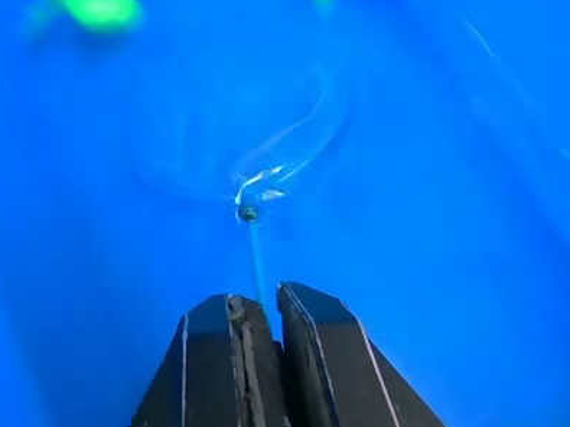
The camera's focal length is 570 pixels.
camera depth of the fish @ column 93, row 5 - 17 cm.
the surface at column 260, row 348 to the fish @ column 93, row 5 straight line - 14 cm.
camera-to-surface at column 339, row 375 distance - 7 cm.
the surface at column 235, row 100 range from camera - 17 cm.
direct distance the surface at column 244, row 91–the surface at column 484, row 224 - 8 cm.
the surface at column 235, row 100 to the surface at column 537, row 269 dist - 10 cm.
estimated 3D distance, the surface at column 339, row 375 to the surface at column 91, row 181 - 11 cm.
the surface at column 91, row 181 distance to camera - 15 cm.
